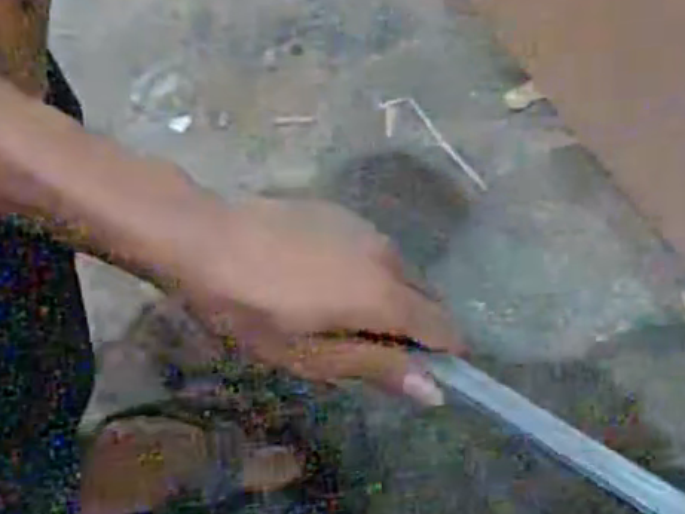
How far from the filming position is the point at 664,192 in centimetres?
69.9

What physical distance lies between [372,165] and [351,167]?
17 millimetres

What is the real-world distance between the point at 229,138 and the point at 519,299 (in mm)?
278

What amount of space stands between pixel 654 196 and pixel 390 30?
0.940 ft

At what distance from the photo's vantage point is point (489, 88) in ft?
2.578

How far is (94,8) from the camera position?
872mm

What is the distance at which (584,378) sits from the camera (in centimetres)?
66.1

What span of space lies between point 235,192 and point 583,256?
0.287m

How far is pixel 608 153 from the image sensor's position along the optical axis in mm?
732

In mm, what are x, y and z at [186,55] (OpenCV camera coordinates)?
(-129, -172, 837)

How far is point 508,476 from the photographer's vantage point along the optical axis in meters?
0.623

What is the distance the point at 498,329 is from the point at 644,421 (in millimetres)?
132

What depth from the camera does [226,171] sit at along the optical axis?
30.51 inches

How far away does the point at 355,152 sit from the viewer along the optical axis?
2.550ft

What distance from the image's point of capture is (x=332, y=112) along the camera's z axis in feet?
2.613

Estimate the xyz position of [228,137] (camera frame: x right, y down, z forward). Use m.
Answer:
(-0.090, -0.098, 0.790)

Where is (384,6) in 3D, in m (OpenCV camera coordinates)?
(0.041, -0.225, 0.843)
